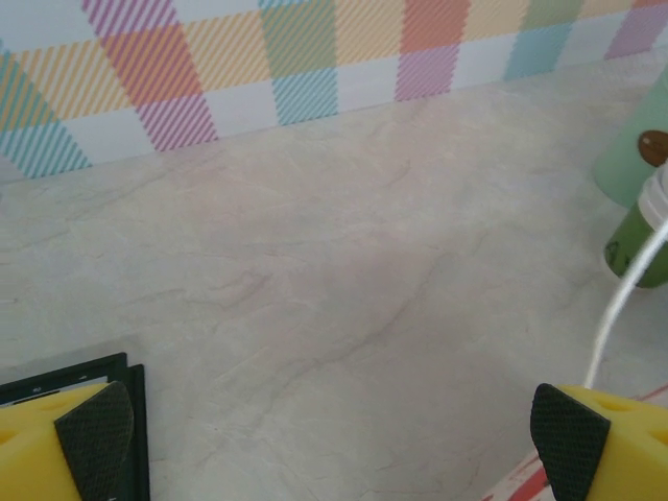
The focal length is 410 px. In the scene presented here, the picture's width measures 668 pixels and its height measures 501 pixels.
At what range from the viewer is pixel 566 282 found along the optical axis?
444mm

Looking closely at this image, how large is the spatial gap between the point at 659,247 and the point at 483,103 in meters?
0.327

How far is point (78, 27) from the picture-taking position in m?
0.420

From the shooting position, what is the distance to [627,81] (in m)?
0.620

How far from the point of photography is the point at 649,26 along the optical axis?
0.621 meters

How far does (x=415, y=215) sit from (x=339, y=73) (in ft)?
0.721

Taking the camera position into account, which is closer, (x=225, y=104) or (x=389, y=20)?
(x=389, y=20)

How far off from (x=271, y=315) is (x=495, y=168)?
0.345 m

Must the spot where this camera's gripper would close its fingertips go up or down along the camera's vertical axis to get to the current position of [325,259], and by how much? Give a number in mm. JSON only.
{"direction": "up", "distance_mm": 27}

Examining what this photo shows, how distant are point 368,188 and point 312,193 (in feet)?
0.237

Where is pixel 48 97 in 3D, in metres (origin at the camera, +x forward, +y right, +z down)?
(0.470, -0.324, -0.179)

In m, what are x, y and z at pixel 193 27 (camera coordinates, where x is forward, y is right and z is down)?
(0.450, -0.149, -0.248)

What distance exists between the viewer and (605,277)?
44.6cm

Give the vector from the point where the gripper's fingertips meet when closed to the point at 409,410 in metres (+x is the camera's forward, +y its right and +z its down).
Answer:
(0.287, 0.075, 0.113)

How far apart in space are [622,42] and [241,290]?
0.687 meters

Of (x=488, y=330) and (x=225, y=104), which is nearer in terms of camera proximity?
(x=488, y=330)

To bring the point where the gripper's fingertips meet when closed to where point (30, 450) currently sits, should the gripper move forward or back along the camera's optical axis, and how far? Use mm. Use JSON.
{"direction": "back", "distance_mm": 28}

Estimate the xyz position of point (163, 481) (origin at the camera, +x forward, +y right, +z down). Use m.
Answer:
(0.355, -0.144, 0.201)

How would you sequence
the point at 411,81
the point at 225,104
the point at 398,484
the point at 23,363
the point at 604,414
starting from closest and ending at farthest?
the point at 604,414 → the point at 398,484 → the point at 23,363 → the point at 225,104 → the point at 411,81

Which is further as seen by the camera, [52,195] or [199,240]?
[52,195]

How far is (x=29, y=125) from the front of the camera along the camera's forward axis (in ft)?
1.614

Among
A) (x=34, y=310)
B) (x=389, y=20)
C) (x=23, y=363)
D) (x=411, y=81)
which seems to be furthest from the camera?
(x=411, y=81)

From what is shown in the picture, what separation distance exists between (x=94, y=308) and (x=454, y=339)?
387 mm

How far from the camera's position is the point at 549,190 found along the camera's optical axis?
513mm

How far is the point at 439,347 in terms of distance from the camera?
0.412m

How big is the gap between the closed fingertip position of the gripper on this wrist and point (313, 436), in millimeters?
309

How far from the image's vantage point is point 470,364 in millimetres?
401
